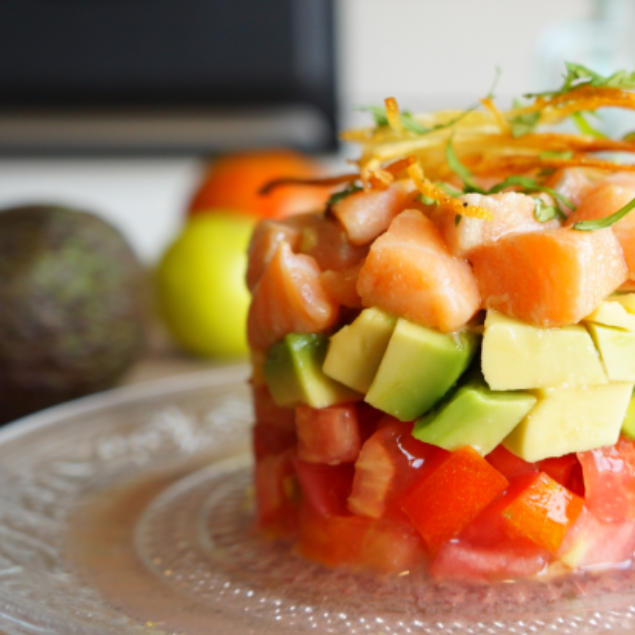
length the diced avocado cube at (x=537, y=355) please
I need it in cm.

1.9

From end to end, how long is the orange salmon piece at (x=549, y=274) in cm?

2.4

